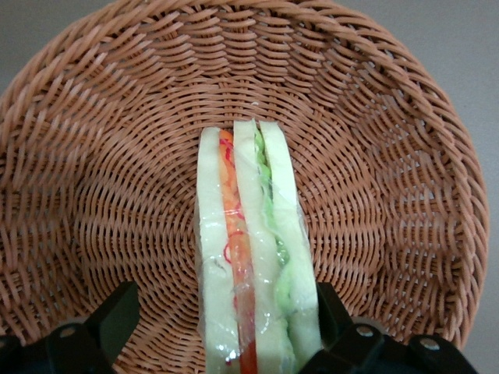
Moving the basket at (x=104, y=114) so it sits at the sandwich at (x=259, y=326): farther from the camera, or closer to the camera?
closer
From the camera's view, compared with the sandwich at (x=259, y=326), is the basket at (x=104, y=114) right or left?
left
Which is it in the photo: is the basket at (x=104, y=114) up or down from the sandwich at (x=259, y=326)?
up
